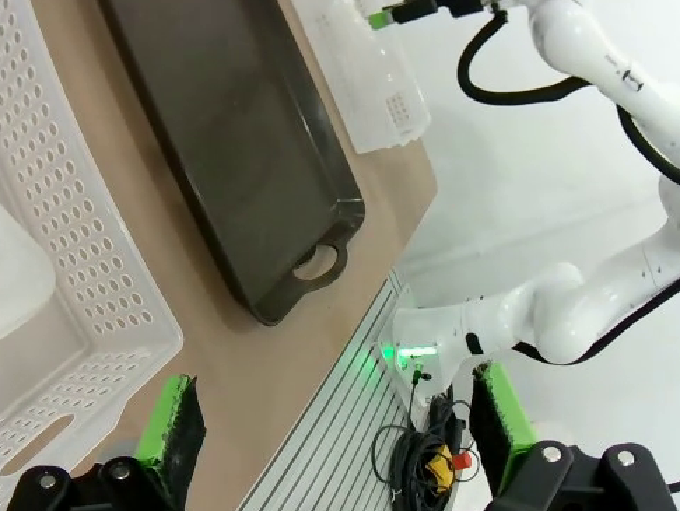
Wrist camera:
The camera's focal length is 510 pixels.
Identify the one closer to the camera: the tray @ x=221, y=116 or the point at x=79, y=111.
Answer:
The point at x=79, y=111.
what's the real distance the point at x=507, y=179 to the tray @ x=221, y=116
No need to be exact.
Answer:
57 inches.
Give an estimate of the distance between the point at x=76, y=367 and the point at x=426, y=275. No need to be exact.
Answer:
69 inches.
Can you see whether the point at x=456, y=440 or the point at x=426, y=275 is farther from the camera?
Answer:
The point at x=426, y=275.
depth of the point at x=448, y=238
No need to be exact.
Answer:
74 inches.
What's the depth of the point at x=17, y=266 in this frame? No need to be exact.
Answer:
8 inches.
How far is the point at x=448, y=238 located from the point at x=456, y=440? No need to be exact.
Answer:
34 inches.
